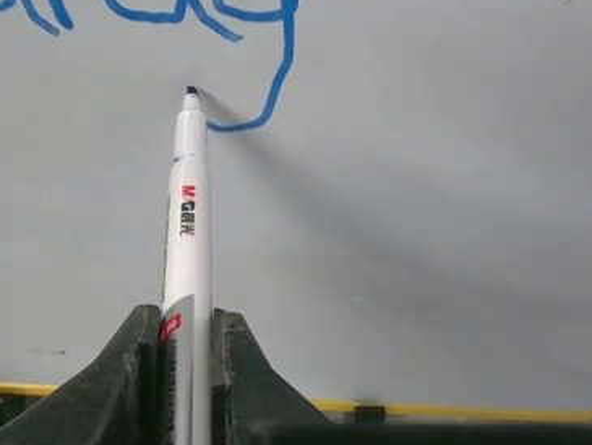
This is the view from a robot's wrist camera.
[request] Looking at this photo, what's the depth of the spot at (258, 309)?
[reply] 10 inches
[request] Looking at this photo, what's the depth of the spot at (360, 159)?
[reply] 8 inches
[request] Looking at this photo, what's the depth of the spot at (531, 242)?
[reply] 9 inches
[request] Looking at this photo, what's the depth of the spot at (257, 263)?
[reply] 10 inches
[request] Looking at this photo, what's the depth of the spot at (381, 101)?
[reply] 8 inches
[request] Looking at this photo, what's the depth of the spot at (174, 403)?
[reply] 4 inches
